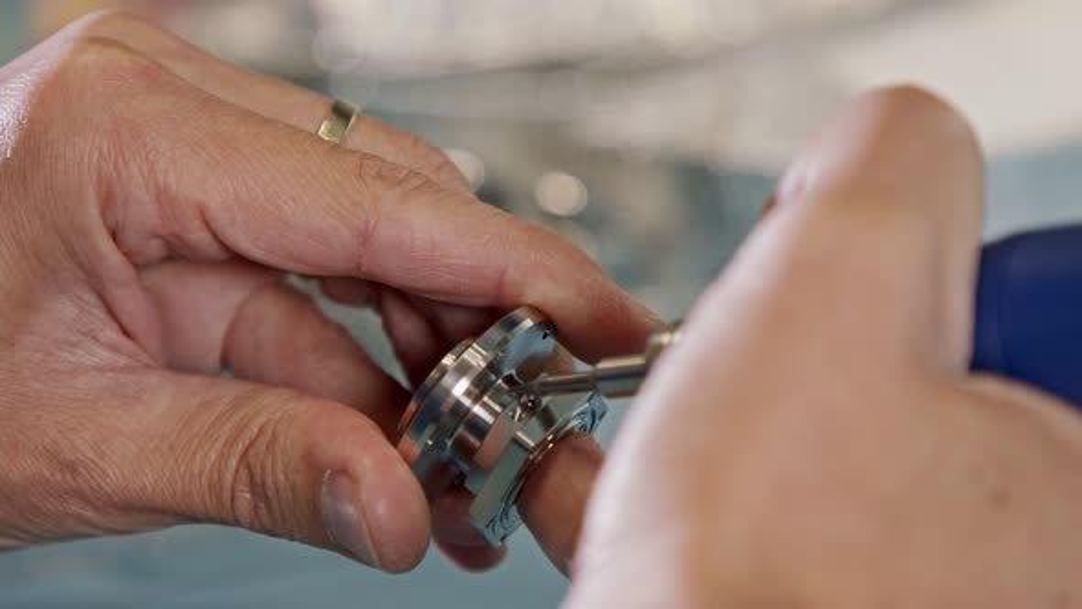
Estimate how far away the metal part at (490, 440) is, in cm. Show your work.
Opposite edges: (552, 325), (420, 483)
Physical span ~ 3.0 cm
Span in pixels = sqrt((552 - 420)**2 + (483 - 325)**2) = 206 px
Focal length ~ 2190 px
Distance from the camera = focal length * physical span / span in pixels = 2190 * 3.0 / 206 = 31.9 cm
